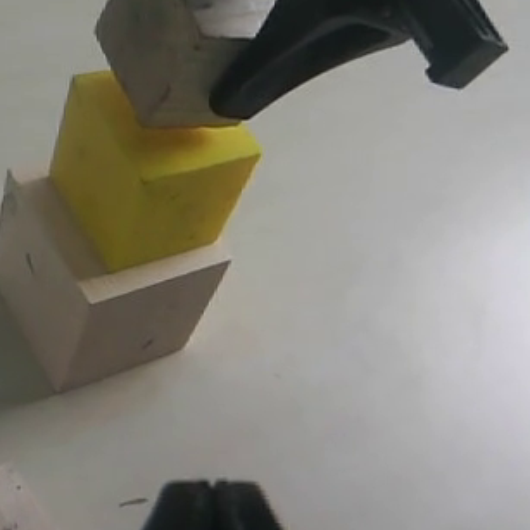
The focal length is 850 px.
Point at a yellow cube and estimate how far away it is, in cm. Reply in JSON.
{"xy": [151, 194], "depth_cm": 33.3}
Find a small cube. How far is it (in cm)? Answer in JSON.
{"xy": [189, 4], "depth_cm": 28.5}
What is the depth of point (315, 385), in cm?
47.3
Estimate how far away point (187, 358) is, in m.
0.456
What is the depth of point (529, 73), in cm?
75.2
